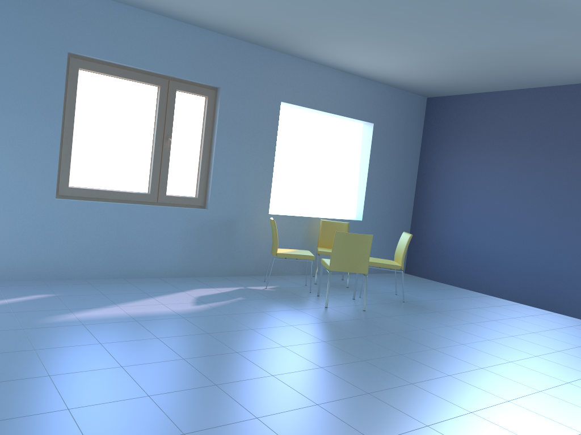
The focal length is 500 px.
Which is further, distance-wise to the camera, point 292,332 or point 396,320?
point 396,320

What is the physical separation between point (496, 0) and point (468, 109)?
10.2 feet

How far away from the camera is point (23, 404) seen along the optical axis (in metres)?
2.14

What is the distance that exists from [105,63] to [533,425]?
4273 millimetres

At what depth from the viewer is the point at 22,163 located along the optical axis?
4.17 m

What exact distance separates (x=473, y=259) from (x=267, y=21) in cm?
385

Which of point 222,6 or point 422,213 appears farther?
point 422,213

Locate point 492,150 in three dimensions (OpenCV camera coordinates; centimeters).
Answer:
(249, -82, 620)

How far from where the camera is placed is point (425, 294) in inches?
225

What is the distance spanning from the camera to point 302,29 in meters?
4.65

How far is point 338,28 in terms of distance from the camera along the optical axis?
14.8 ft

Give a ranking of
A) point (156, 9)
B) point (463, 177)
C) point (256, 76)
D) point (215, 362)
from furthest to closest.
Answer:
1. point (463, 177)
2. point (256, 76)
3. point (156, 9)
4. point (215, 362)

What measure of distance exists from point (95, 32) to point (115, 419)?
349 centimetres

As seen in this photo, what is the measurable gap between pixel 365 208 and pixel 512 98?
220cm

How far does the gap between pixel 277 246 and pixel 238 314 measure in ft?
3.99

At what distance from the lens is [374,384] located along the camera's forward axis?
2.80 meters

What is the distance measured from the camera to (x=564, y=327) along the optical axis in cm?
481

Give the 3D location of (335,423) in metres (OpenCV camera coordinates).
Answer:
(0.20, 0.94, 2.28)

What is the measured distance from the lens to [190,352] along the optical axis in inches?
118

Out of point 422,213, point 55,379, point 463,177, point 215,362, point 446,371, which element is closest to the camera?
point 55,379

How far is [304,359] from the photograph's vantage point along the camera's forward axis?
3.09 m

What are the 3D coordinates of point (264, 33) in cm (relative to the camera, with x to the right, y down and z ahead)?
(-26, -180, 491)
